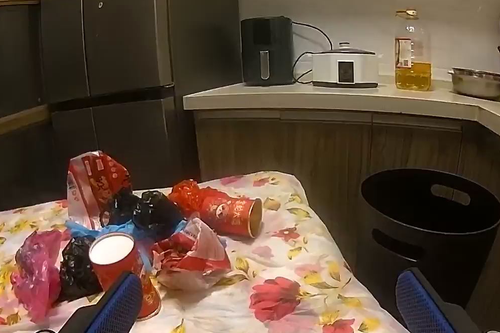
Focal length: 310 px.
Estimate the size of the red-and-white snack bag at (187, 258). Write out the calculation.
Physical size ≈ 7.1 cm
Edge pixels: (171, 235), (208, 287)
Apparent size = √((208 − 171)² + (287 − 235)²) = 64 px
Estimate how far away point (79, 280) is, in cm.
31.1
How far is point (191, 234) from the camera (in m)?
0.340
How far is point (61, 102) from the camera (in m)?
1.094
